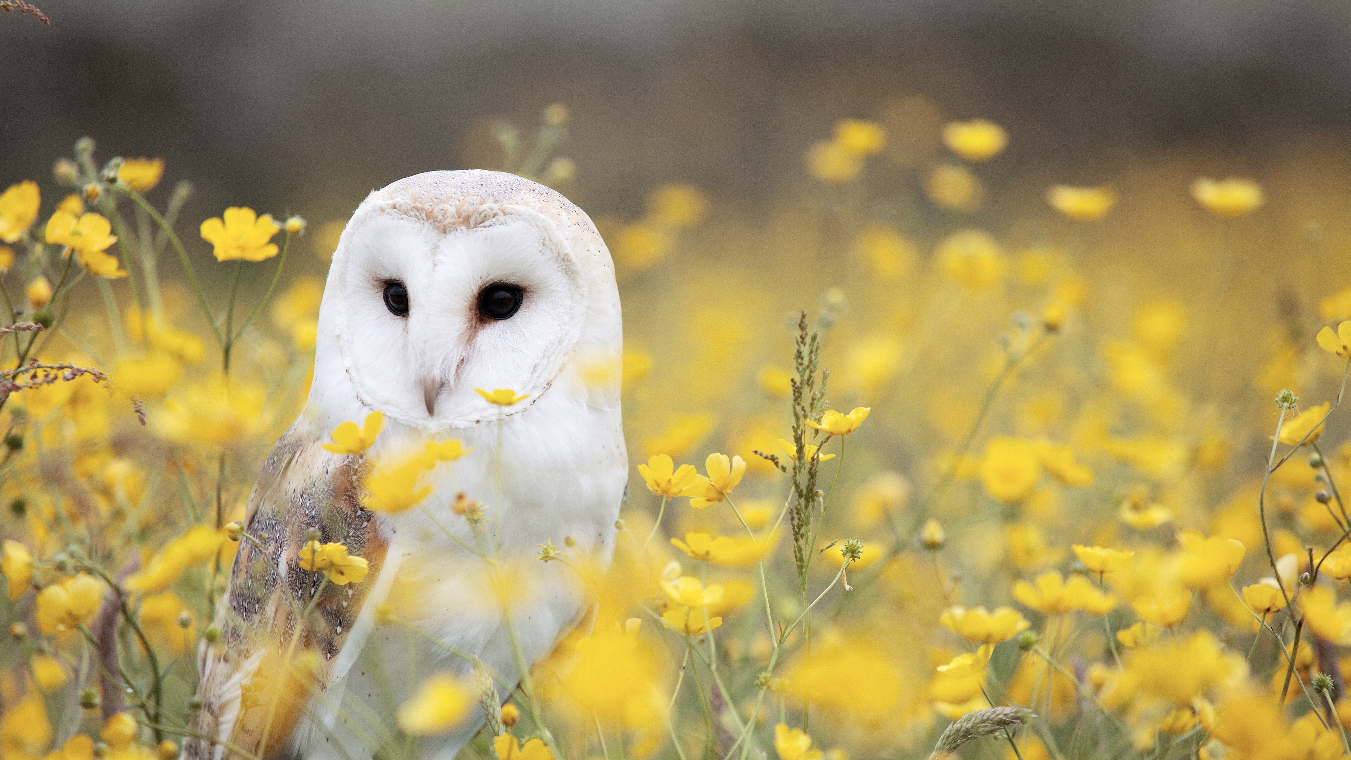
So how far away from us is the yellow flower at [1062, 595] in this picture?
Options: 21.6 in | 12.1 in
12.1 in
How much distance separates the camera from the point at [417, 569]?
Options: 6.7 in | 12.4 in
12.4 in
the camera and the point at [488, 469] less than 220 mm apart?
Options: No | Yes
No
